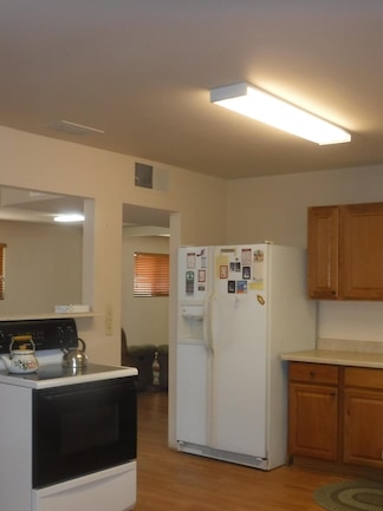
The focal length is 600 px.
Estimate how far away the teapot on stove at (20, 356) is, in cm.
358.6
